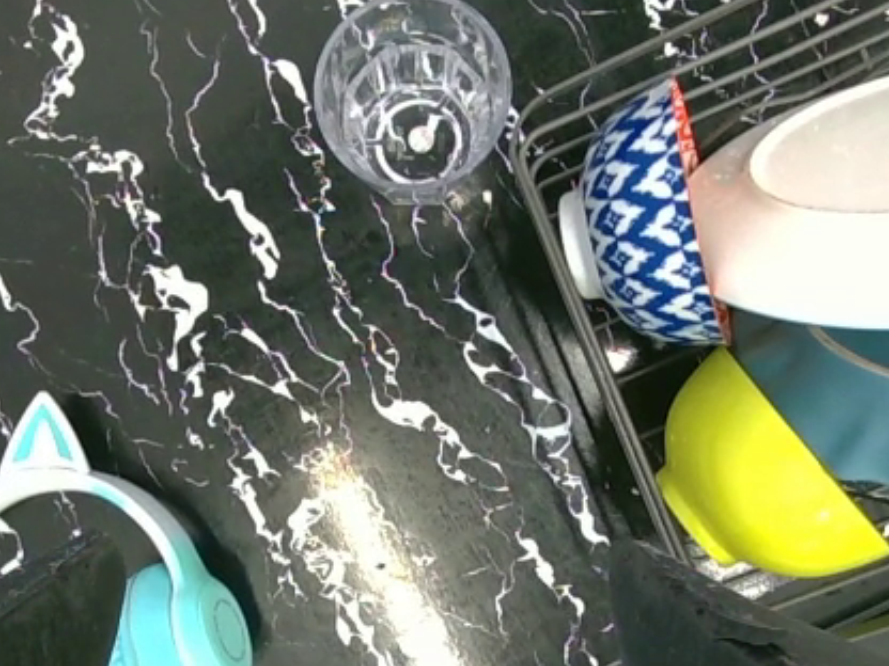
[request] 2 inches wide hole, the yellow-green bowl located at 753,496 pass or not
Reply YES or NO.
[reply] NO
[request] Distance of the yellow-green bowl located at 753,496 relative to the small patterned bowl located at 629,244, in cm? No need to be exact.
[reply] 11 centimeters
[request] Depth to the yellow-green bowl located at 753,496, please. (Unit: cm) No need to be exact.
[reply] 33 centimeters
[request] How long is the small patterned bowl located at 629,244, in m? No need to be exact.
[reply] 0.09 meters
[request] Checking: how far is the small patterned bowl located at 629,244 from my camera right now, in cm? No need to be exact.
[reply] 32 centimeters
